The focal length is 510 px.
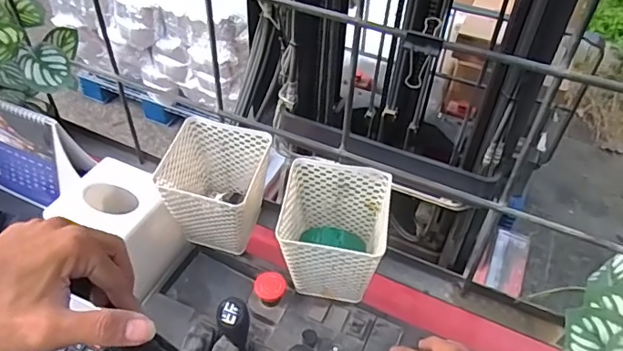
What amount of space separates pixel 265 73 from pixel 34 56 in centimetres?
119.5

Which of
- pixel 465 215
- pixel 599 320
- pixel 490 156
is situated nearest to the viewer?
pixel 599 320

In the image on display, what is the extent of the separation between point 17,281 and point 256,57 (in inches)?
61.97

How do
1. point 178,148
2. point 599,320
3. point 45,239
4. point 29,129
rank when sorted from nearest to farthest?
point 45,239, point 599,320, point 178,148, point 29,129

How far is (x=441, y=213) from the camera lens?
6.771ft

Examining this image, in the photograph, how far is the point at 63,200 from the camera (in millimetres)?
658

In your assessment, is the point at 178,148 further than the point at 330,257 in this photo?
Yes

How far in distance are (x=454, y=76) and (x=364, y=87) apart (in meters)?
0.352

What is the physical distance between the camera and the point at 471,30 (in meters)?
1.989

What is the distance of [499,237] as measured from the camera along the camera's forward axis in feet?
7.086

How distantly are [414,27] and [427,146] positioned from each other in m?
0.613

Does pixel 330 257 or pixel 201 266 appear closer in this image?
pixel 330 257

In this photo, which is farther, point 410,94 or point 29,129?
point 410,94

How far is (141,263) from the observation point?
0.673 m

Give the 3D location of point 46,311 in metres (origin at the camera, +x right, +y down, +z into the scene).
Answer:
(-0.167, 0.086, 0.324)

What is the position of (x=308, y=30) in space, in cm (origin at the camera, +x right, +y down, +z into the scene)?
(-1.0, -45.8, 159.7)

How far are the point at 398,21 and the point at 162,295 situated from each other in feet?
4.126

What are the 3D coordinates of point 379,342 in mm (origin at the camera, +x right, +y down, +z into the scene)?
(80, 197, 628)

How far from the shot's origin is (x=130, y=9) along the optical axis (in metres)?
2.557

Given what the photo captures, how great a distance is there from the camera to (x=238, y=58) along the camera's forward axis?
8.443 ft

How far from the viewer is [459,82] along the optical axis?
201.5 cm

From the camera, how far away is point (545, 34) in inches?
51.68

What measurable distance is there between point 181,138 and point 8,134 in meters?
0.303
